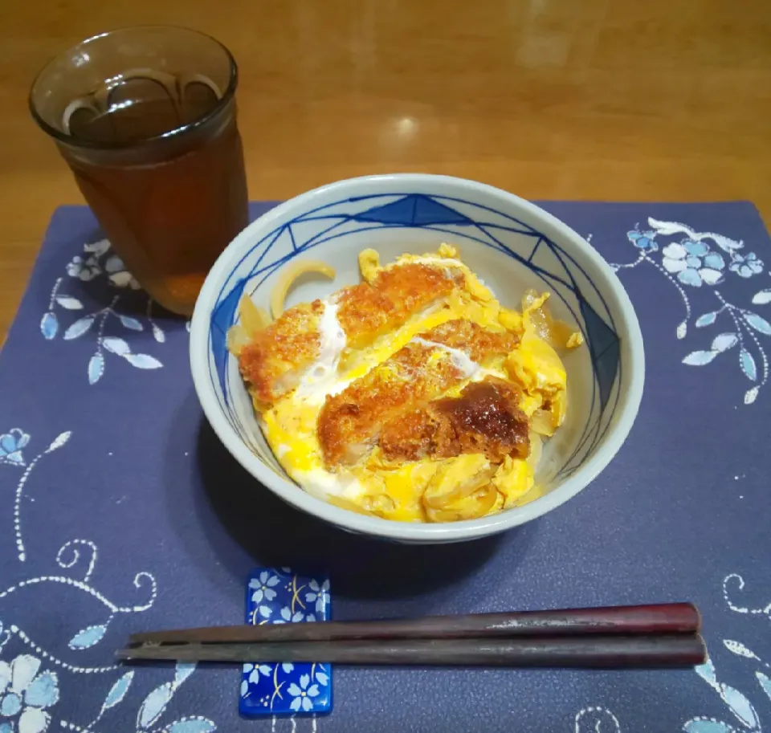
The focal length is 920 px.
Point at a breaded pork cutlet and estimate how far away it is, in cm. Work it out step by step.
Location: (354, 319)
Endpoints: (242, 373), (458, 274)
Apparent size = sqrt((458 - 242)^2 + (373 - 274)^2) = 238 px
Actual size ≈ 9.2 cm
Distance = focal length * actual size / apparent size = 920 * 9.2 / 238 = 35.6 cm
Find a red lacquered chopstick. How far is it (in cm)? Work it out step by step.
Location: (454, 627)
Endpoints: (132, 639), (699, 619)
Apparent size = sqrt((699 - 132)^2 + (639 - 619)^2) = 567 px
Actual size ≈ 20.0 cm
Distance = focal length * actual size / apparent size = 920 * 20.0 / 567 = 32.5 cm
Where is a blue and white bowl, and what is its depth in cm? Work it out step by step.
Location: (489, 254)
Endpoints: (206, 283), (643, 357)
Apparent size = sqrt((643 - 206)^2 + (357 - 283)^2) = 443 px
Actual size ≈ 16.6 cm
Distance = focal length * actual size / apparent size = 920 * 16.6 / 443 = 34.5 cm
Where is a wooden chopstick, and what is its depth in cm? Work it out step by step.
Location: (451, 653)
Endpoints: (118, 653), (704, 649)
Apparent size = sqrt((704 - 118)^2 + (653 - 649)^2) = 586 px
Actual size ≈ 20.5 cm
Distance = focal length * actual size / apparent size = 920 * 20.5 / 586 = 32.2 cm
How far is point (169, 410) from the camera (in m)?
0.394
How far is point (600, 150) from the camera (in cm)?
52.3
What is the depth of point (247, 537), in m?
0.356
